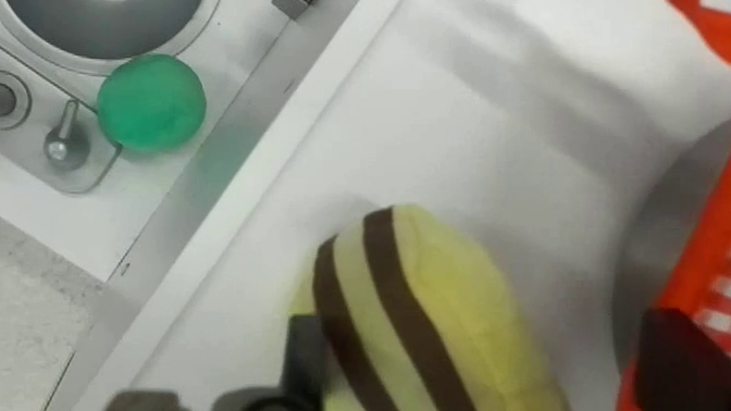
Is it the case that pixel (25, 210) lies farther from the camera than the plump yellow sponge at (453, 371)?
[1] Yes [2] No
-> [1] Yes
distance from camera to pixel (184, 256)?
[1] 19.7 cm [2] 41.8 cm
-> [1] 19.7 cm
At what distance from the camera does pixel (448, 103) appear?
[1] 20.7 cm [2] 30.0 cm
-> [1] 20.7 cm
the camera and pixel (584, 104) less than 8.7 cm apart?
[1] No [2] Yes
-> [1] No
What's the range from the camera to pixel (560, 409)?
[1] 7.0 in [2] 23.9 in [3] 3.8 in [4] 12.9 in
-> [1] 7.0 in
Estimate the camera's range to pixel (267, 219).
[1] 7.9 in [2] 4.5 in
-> [1] 7.9 in
